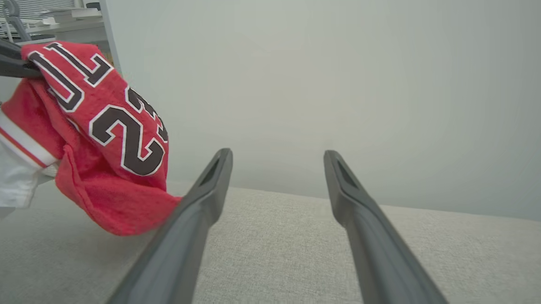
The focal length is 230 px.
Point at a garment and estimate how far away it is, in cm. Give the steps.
Pixel: (107, 144)
Endpoints: (74, 43), (75, 203)
Apparent size = √((75 − 74)² + (203 − 43)²) = 160 px
Real size ≈ 15.6 cm
Depth = focal length × real size ÷ apparent size = 230 × 15.6 ÷ 160 = 22.4 cm
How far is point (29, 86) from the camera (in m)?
0.207
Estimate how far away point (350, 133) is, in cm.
56.5
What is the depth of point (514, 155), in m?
0.473
